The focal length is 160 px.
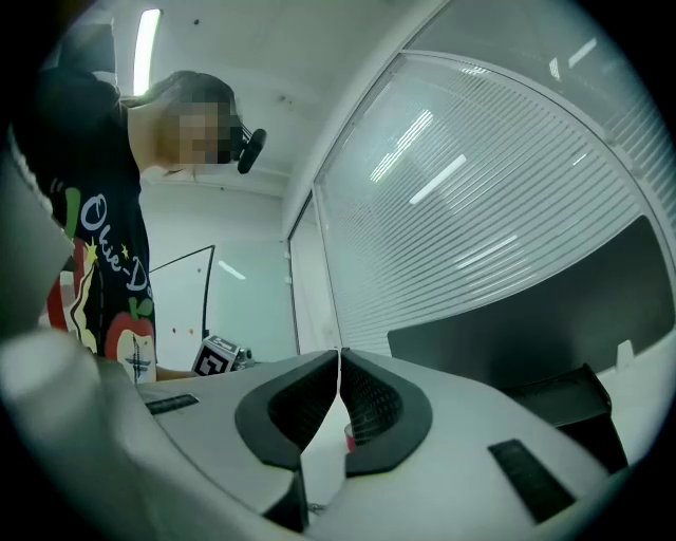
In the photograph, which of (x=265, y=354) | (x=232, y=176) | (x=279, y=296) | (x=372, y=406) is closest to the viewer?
(x=372, y=406)

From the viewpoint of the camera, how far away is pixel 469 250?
1.171 feet

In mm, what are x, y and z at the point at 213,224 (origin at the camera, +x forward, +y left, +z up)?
(1762, 1654, 589)

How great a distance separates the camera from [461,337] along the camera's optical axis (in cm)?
32.2

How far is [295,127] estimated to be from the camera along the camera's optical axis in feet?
5.50

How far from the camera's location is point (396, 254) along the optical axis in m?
0.57

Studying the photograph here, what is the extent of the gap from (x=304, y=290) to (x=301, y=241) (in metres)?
0.52

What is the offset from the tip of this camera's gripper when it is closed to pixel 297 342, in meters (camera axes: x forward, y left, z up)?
(1.387, 0.407, -0.695)

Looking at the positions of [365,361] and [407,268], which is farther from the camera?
[407,268]

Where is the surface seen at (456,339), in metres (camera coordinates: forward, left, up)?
(0.330, -0.300, -0.180)

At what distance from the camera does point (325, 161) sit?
114.4 centimetres

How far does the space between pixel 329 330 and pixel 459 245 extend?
918mm

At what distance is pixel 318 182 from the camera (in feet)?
4.21

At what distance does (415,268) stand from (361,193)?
1.622ft

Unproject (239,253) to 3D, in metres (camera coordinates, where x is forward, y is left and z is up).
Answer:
(1.692, 1.165, 0.185)

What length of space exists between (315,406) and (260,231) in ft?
7.28

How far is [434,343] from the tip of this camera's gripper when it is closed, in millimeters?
418

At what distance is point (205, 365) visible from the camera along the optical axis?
18.7cm

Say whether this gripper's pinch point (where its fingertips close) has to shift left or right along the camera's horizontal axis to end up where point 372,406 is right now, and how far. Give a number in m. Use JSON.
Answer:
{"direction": "right", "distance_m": 0.024}

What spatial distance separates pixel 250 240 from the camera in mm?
1823

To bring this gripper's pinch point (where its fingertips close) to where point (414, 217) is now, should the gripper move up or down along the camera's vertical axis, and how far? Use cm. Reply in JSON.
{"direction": "up", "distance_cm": 23.4}

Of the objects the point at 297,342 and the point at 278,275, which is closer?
the point at 297,342

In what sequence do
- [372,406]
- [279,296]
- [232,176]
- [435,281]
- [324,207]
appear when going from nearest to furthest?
[372,406] < [435,281] < [324,207] < [279,296] < [232,176]

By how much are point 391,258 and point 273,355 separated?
1442 mm

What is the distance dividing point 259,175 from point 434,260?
2.77 meters

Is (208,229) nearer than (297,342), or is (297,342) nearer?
(297,342)

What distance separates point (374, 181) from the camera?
27.34 inches
